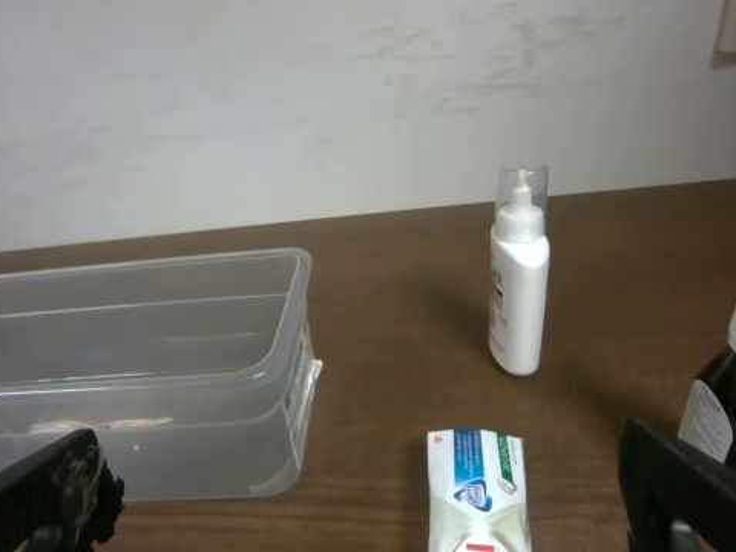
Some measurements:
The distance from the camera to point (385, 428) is 13 inches.
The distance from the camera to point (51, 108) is 22 inches.
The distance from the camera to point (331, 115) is 22 inches.
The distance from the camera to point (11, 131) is 23 inches.
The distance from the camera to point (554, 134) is 23 inches.
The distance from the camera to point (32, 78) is 22 inches.
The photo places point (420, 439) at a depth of 12 inches.
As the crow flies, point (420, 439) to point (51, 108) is 22 inches.
